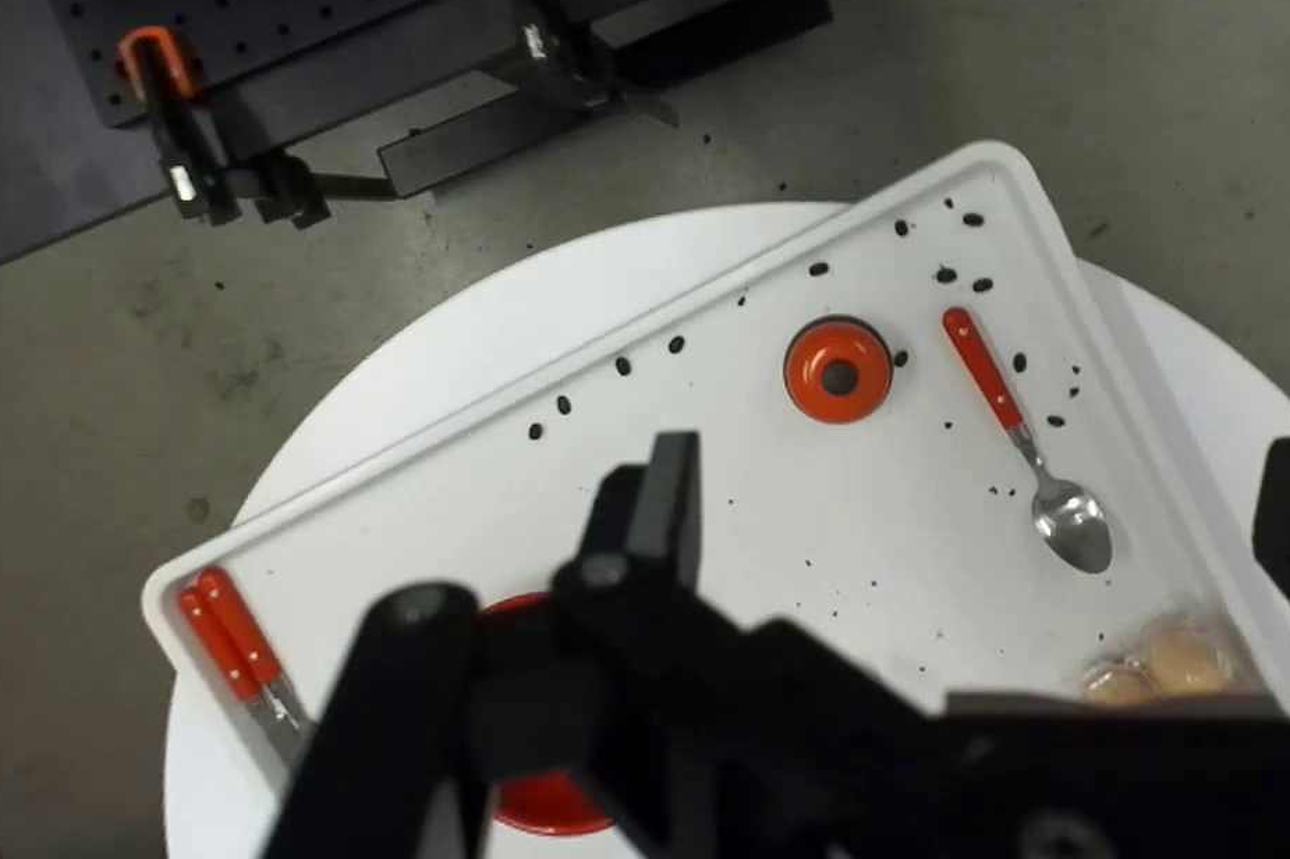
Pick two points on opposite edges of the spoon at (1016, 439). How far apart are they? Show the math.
True size ≈ 16.4 cm
Endpoints: (964, 364), (1105, 568)
Size in the image = √((1105 - 964)² + (568 - 364)²) = 248 px
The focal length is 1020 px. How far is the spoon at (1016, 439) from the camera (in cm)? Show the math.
Depth = focal length · true size / size in the image = 1020 · 16.4 / 248 = 67.5 cm
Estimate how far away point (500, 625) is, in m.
0.112
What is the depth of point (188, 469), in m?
1.593
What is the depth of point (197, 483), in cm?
159.7
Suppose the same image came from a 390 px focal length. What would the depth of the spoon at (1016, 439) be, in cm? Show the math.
Depth = focal length · true size / size in the image = 390 · 16.4 / 248 = 25.8 cm
